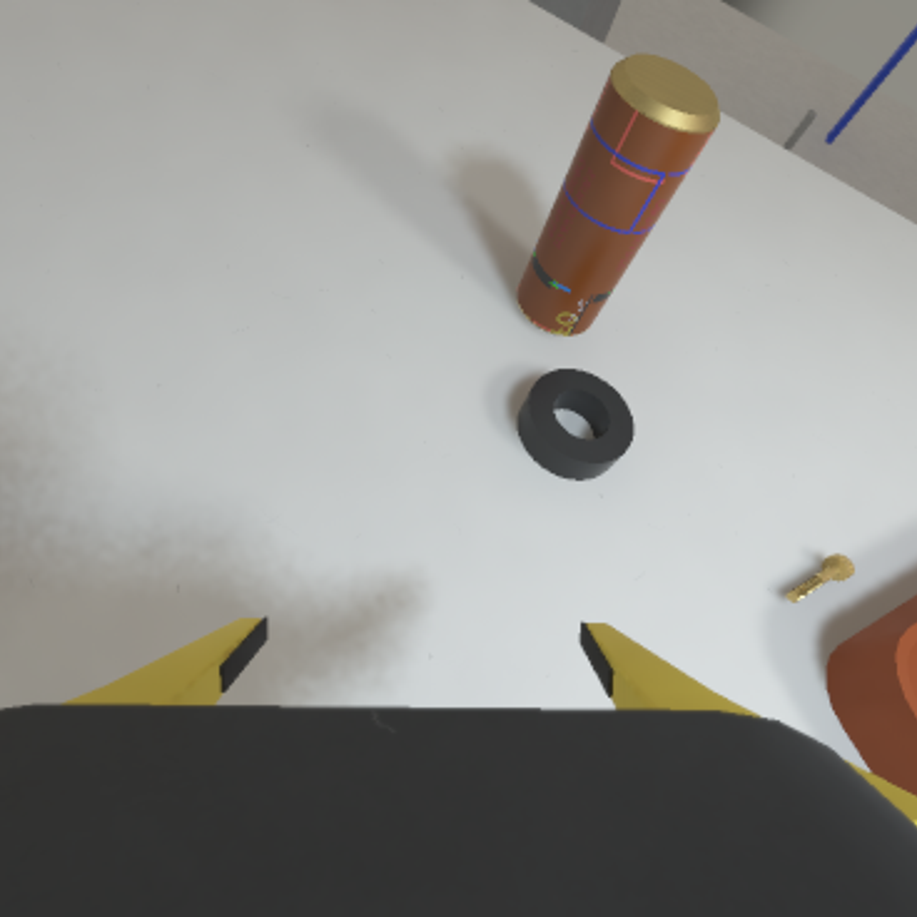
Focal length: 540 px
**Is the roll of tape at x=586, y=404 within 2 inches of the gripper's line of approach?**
No

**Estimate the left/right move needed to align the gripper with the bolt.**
Right 8.3 inches

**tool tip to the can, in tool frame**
Right 3.3 inches; up 6.3 inches; forward 4.9 inches

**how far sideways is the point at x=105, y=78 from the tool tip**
Left 8.4 inches

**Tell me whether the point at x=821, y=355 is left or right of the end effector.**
Right

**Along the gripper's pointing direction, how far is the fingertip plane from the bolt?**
5.5 inches

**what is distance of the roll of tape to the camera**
11.9 inches

